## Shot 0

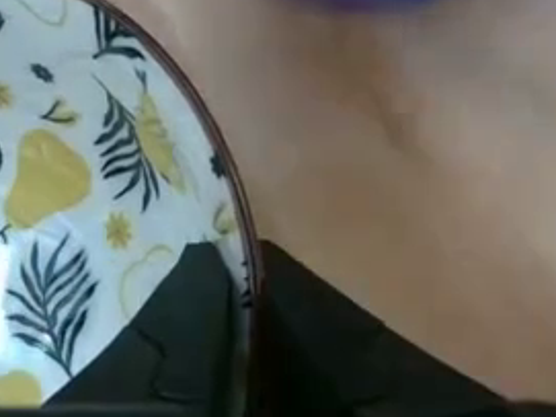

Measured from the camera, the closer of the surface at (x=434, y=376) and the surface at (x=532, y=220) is the surface at (x=434, y=376).
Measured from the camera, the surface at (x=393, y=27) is 16 cm away.
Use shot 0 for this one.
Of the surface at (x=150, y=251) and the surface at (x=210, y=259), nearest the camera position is the surface at (x=210, y=259).
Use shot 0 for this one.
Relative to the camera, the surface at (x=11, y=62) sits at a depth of 12 cm.
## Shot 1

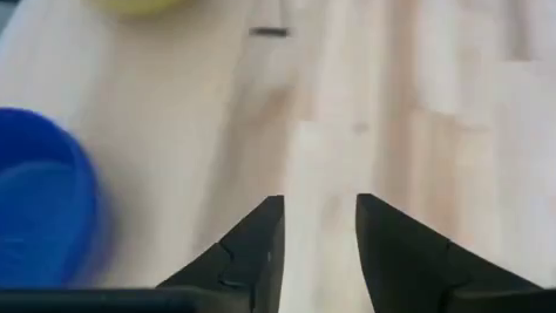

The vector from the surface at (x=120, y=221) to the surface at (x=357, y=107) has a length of 19 cm.
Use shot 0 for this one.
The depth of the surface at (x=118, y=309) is 13 cm.
